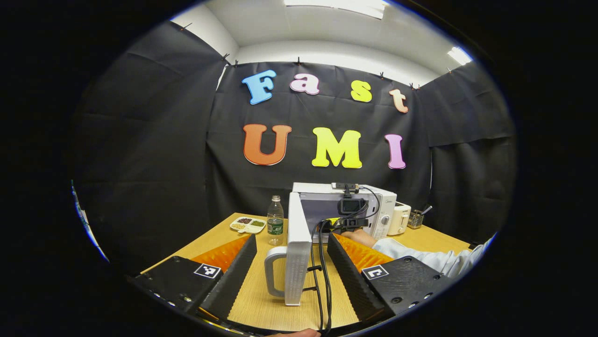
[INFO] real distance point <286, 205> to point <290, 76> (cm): 111.5
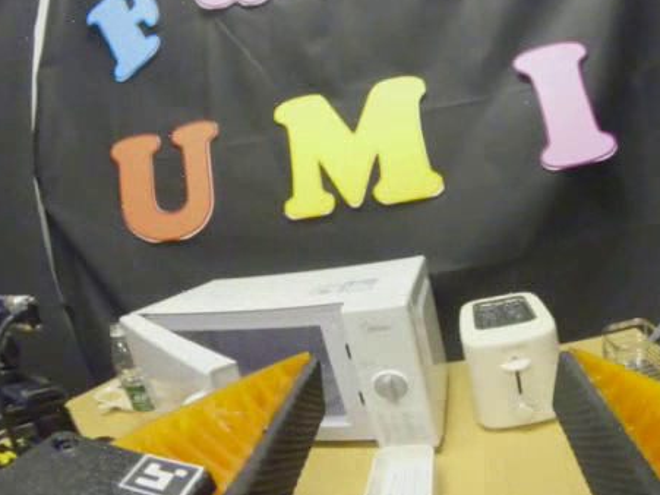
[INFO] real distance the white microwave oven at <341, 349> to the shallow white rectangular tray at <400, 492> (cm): 21.4
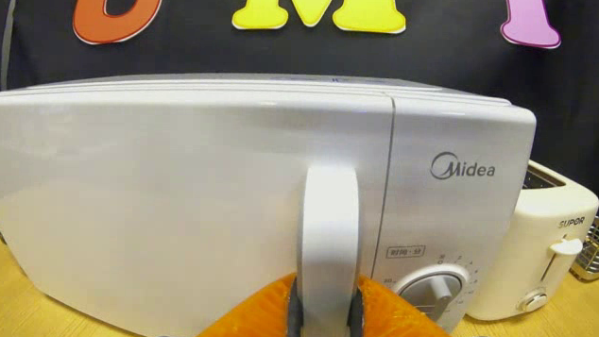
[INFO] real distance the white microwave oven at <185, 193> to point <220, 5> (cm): 57.1
